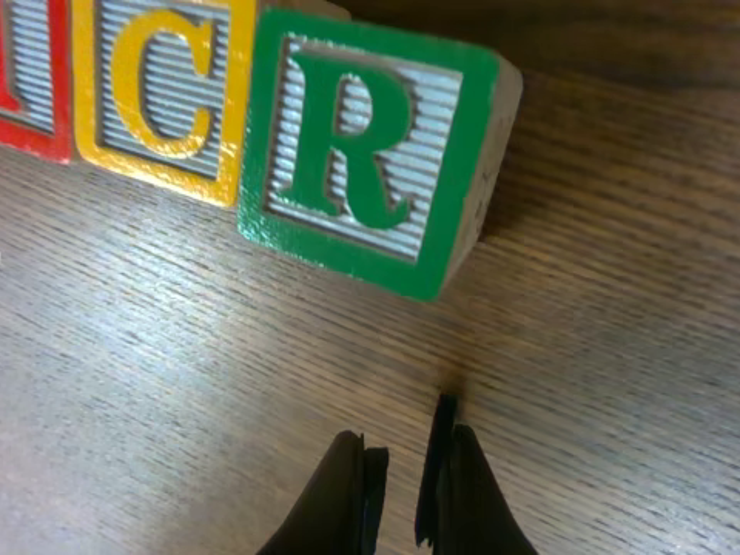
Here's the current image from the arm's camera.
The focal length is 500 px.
Does pixel 156,151 appear deeper in the image than pixel 10,296? Yes or no?
=> No
What is the distance between the camera and pixel 632,73 (cm)? No need to be exact. Don't use digits.
=> Seven centimetres
What depth does the camera see pixel 47,258 at (cm)? No need to be exact. Don't use digits.
=> Thirteen centimetres
What depth would a depth sensor at the camera report for pixel 588,285 (cm)? No need to be exact. Don't use digits.
=> Nine centimetres
From the camera, how far is pixel 665,188 (cm)? No need to be exact. Don't use digits.
=> Eight centimetres
Range to pixel 517,353 (cm)? No need to be exact. Don't use digits.
=> Nine centimetres
